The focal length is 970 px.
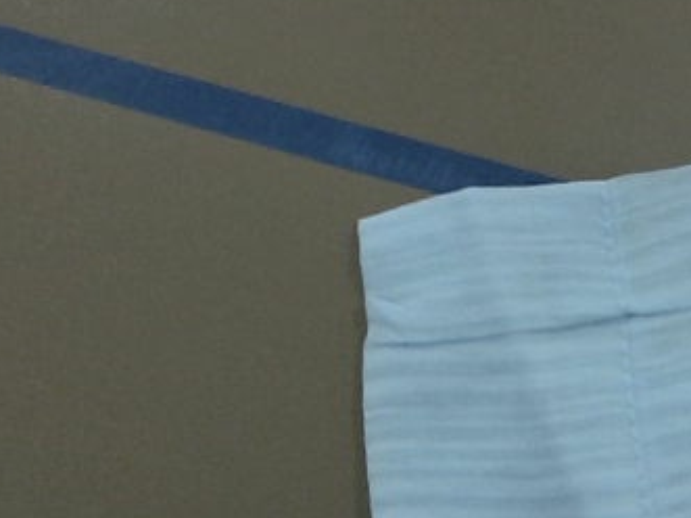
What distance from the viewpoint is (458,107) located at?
192 millimetres

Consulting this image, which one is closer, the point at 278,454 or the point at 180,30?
the point at 278,454

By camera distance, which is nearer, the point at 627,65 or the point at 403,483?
the point at 403,483

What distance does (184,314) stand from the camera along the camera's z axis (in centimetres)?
18.1

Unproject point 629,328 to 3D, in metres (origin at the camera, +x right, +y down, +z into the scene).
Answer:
(0.052, 0.013, 0.175)

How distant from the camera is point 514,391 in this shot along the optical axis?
0.567 feet

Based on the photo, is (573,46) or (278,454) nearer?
(278,454)

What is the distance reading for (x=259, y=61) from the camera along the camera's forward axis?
196mm

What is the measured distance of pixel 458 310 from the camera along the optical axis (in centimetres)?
17.7

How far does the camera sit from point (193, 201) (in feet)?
0.62

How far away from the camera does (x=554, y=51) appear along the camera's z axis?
0.638 ft

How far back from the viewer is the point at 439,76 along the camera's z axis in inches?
7.63

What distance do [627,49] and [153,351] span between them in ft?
0.36

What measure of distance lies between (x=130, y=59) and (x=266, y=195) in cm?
4.1

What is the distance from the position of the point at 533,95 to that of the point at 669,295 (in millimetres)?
48

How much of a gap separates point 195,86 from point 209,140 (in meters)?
0.01

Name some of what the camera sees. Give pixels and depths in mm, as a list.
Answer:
- cuff (508, 512): 166 mm

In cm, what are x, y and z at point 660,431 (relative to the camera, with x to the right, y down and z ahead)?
(5.5, 3.0, 16.9)
